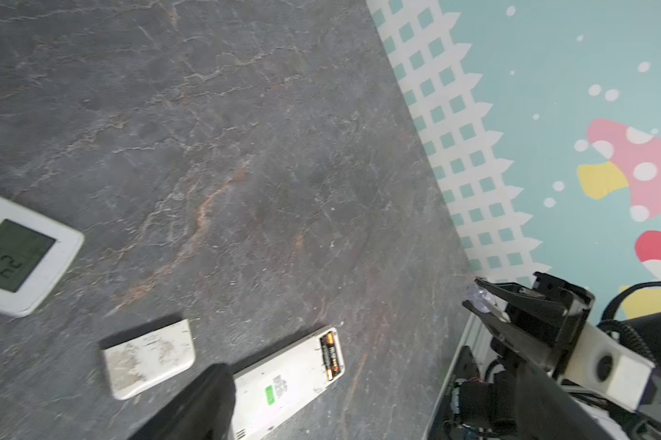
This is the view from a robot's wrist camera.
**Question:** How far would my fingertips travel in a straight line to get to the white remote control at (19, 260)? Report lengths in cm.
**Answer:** 24.0

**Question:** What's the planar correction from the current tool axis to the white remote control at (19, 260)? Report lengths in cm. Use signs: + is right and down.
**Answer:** [-21.5, 2.8]

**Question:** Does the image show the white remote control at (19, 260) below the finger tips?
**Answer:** no

